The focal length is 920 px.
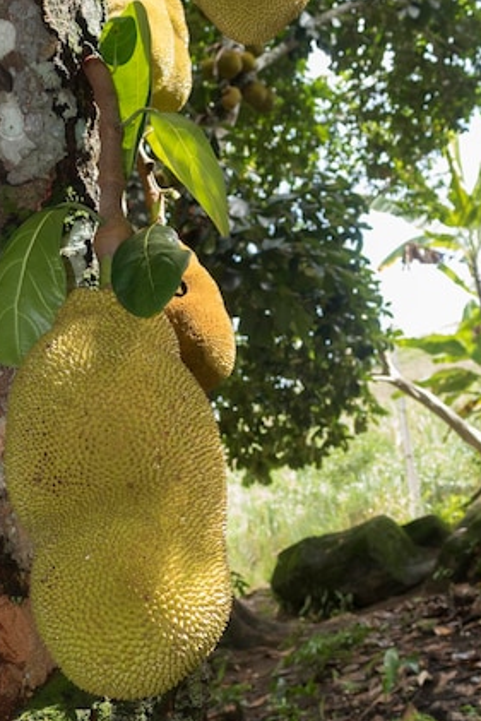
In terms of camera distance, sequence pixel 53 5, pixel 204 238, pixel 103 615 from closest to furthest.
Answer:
pixel 103 615 < pixel 53 5 < pixel 204 238

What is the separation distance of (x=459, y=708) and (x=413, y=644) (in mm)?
720

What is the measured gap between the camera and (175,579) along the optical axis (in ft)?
2.26

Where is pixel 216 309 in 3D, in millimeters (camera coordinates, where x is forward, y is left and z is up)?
(1032, 27, 57)

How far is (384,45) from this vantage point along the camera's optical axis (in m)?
3.78

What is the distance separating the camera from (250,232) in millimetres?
2607

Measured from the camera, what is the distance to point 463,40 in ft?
11.7

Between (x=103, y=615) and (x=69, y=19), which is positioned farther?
(x=69, y=19)

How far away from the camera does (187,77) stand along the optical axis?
50.5 inches

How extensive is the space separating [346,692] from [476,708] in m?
0.49

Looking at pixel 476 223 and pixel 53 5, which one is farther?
pixel 476 223

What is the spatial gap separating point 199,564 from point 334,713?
1761 millimetres

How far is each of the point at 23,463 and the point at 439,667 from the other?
1.96m

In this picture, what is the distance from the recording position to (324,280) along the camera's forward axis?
8.91 ft

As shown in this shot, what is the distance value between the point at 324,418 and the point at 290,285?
2.88ft

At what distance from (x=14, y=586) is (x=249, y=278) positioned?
6.11 ft

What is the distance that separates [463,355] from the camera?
687cm

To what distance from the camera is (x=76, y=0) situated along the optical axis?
97cm

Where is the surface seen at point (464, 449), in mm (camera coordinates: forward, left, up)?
(8685, -2098, -838)

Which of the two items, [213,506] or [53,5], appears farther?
[53,5]

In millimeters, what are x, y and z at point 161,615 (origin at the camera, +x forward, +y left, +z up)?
(663, 58, -187)

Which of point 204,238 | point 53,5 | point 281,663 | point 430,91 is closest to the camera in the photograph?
point 53,5

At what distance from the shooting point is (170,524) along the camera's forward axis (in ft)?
2.37
